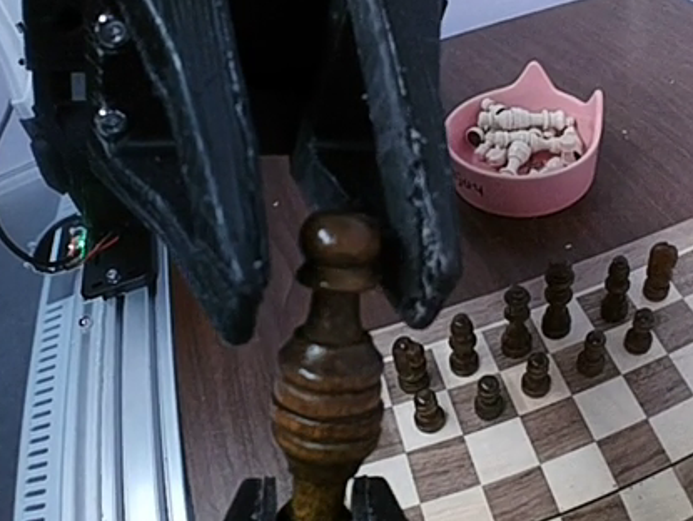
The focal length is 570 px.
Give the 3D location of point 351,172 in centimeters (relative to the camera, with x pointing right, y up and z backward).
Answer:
(0.1, 1.8, -11.7)

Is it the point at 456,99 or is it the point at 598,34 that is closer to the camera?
the point at 456,99

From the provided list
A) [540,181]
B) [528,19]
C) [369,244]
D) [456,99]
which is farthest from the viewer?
[528,19]

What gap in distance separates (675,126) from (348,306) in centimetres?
48.9

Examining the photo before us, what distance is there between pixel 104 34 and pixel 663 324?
0.31m

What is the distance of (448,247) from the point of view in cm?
7.6

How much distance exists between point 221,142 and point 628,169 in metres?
0.43

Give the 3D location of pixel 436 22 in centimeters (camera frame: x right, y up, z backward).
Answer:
(1.6, 4.1, -9.2)

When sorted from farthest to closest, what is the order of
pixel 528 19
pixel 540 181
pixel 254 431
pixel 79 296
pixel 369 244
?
pixel 528 19 → pixel 79 296 → pixel 540 181 → pixel 254 431 → pixel 369 244

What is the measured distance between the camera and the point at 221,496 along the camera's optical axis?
0.30 meters

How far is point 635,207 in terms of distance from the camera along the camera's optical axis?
39.0 cm

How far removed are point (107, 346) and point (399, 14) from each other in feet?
1.26

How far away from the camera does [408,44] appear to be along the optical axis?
8.7 cm

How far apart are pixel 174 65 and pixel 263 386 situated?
30.6 cm

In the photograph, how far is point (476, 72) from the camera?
57.3cm

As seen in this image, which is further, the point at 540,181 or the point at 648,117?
the point at 648,117

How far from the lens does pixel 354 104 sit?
0.398ft

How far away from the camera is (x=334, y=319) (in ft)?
0.25

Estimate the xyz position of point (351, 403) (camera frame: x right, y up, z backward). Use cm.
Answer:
(0.1, -1.9, -7.5)

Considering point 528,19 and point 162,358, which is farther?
point 528,19

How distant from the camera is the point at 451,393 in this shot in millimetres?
298

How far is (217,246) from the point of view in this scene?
6.8 centimetres

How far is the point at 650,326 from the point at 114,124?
0.892 feet
